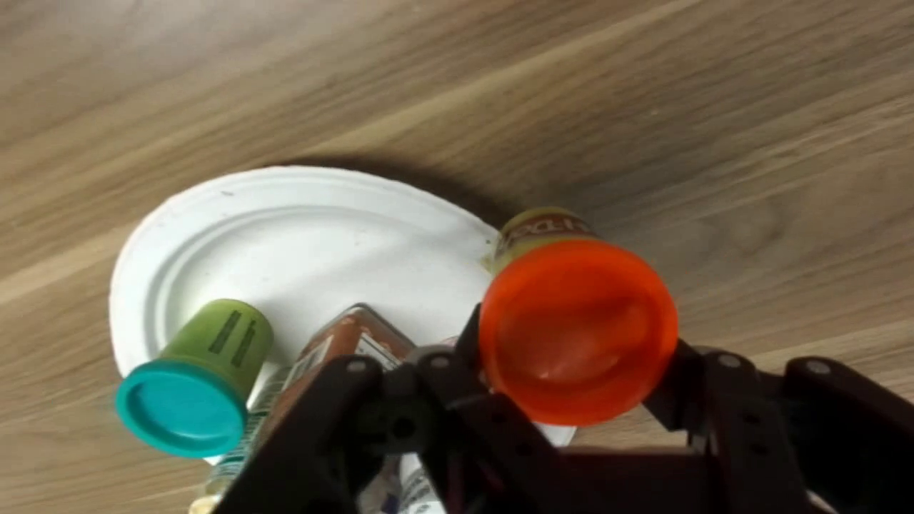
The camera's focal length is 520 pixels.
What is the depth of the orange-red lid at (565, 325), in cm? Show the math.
Real size ≈ 5.3 cm
Edge pixels: (492, 277), (656, 385)
Apparent size = √((656 − 492)² + (385 − 277)²) = 196 px
Depth = focal length × real size ÷ apparent size = 520 × 5.3 ÷ 196 = 14.1 cm
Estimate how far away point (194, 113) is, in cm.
20.3
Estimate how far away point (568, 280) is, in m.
0.139
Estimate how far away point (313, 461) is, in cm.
9.0
